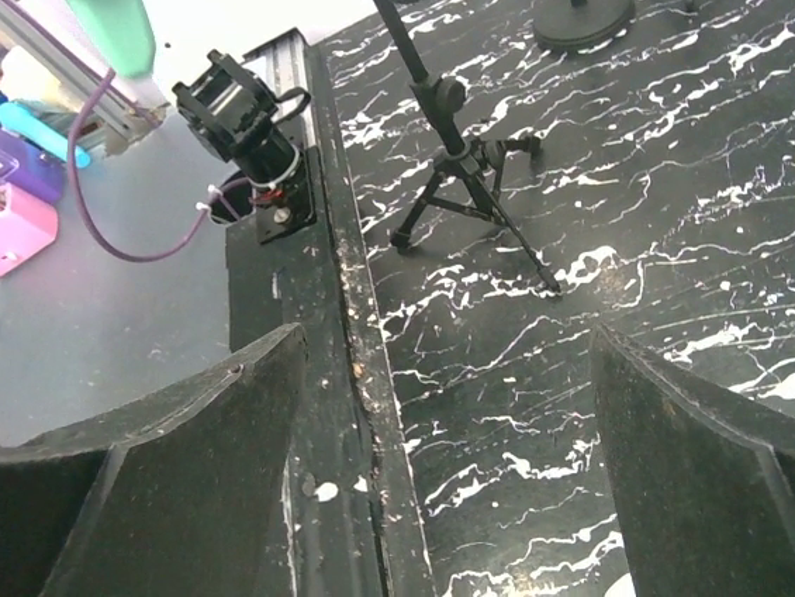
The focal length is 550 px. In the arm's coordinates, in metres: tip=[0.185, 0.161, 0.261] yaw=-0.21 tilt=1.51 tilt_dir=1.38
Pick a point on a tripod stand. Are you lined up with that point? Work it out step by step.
Tripod stand: pixel (453, 145)
Where the gripper would land if it went straight down: (586, 525)
Error right in the image ≈ -0.046 m
Error up in the image ≈ 0.238 m
Image right, in the arm's axes = (cos(yaw), sin(yaw)) = (cos(-0.21), sin(-0.21)) = (0.978, -0.208)
Image up, in the arm's axes = (-sin(yaw), cos(yaw)) = (0.208, 0.978)
Move = error right × image right + error up × image up = -0.046 × (0.978, -0.208) + 0.238 × (0.208, 0.978) = (0.005, 0.242) m
Target = tip + move = (0.185, 0.161) + (0.005, 0.242) = (0.190, 0.403) m
Length of the move = √(0.005² + 0.242²) = 0.242 m
Lined up (within 0.02 m)? 0.242 ≥ 0.02, so no
